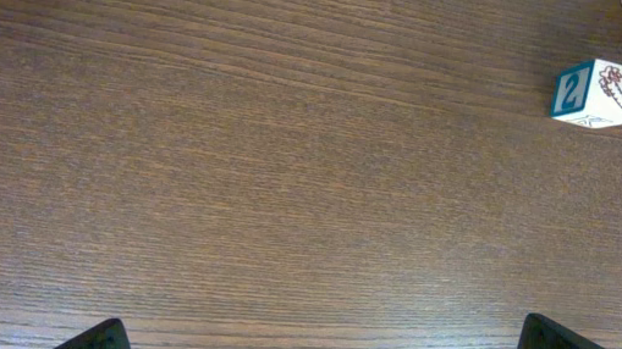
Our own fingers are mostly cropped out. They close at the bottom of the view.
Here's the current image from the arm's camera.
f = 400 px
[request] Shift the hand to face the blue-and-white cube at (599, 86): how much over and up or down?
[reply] 151mm right; 33mm up
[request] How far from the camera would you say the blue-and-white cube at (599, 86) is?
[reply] approximately 218mm
